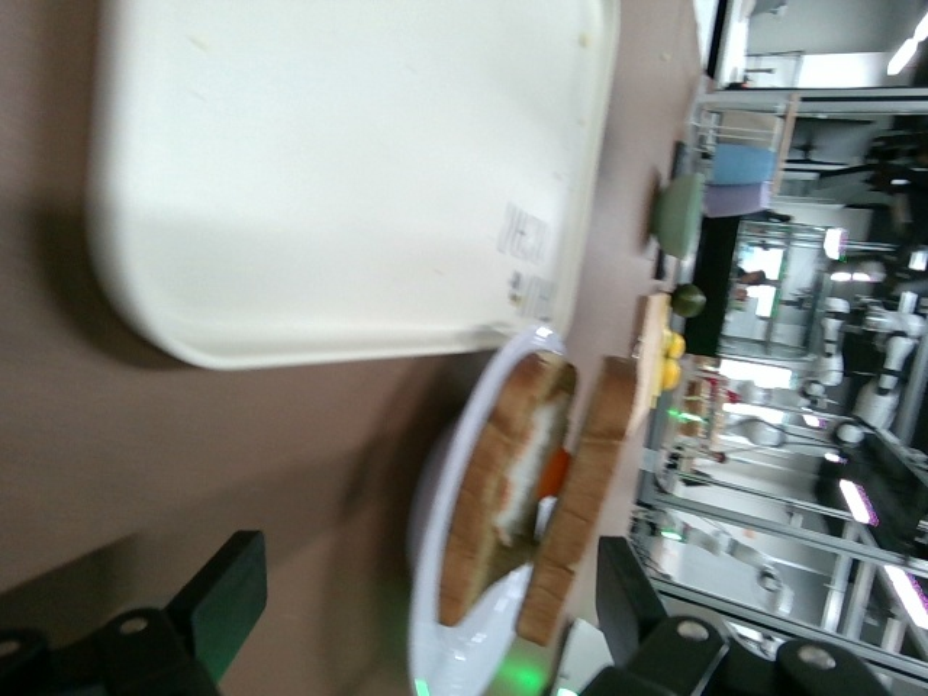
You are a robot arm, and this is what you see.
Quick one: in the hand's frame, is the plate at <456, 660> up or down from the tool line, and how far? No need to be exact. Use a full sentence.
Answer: In the end effector's frame, the vertical correction needed to align with the plate at <456, 660> is 12 centimeters down.
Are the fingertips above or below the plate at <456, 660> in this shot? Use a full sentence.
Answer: In the shot, the fingertips are above the plate at <456, 660>.
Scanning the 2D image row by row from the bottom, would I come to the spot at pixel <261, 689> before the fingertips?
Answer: Yes.
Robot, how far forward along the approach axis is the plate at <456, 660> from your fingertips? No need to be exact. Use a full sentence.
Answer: The approach depth from the fingertips to the plate at <456, 660> is about 13 centimeters.
